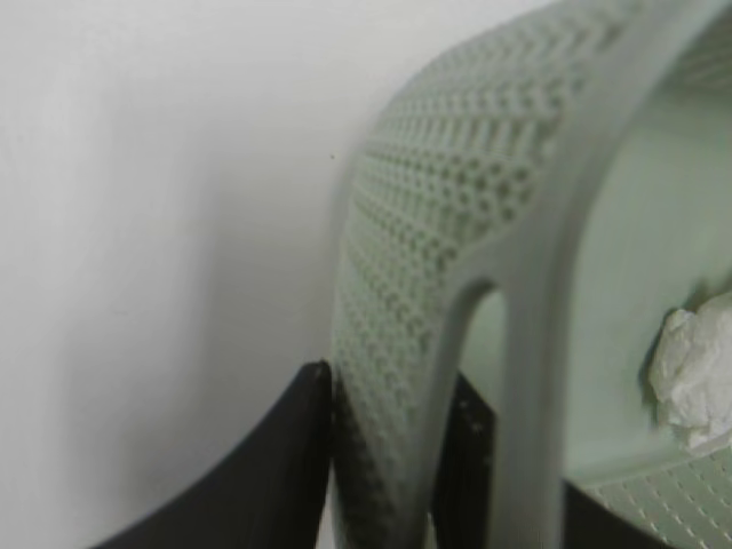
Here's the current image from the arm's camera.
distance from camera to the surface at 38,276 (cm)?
16.4 centimetres.
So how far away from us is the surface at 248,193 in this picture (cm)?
17.5 centimetres.
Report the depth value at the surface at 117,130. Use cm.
16.3 centimetres.
